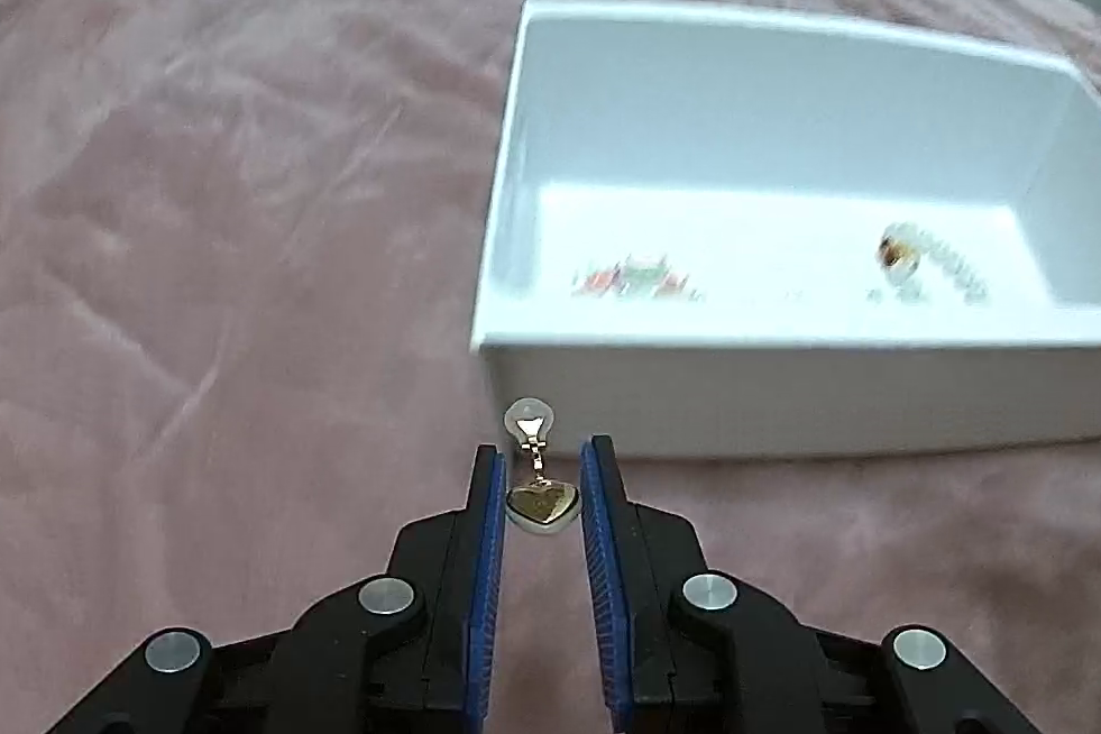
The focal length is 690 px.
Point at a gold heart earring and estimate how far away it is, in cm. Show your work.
Pixel: (539, 501)
Endpoints: (513, 404), (551, 531)
Span in the image = sqrt((551 - 513)^2 + (531 - 404)^2) = 133 px
True span: about 2.4 cm
Depth = focal length * true span / span in the image = 690 * 2.4 / 133 = 12.5 cm
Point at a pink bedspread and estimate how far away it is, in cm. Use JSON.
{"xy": [132, 246], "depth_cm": 30.2}
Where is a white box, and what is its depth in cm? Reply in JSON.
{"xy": [794, 383], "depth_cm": 19.5}
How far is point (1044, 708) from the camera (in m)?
0.163
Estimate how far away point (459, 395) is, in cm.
26.9
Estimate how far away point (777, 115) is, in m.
0.310
